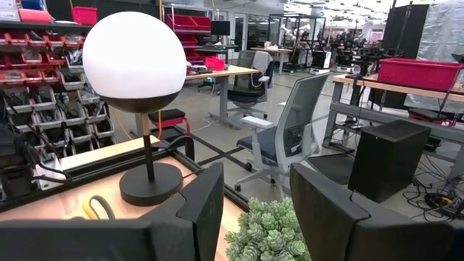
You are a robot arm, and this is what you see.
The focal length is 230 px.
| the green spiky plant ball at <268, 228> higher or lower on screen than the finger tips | lower |
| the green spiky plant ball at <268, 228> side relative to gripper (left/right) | right |
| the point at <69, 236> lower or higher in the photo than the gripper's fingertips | lower |
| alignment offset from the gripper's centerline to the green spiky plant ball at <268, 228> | right by 3.7 cm, then down by 17.3 cm |
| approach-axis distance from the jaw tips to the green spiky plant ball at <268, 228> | 14.9 cm |
